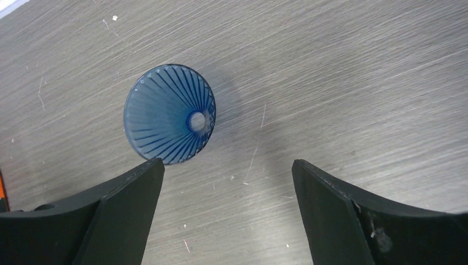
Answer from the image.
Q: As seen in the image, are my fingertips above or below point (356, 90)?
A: Below.
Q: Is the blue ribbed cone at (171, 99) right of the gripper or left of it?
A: Left.
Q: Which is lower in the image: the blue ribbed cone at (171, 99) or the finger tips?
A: The finger tips.
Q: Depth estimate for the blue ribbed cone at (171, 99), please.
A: Around 250 mm.
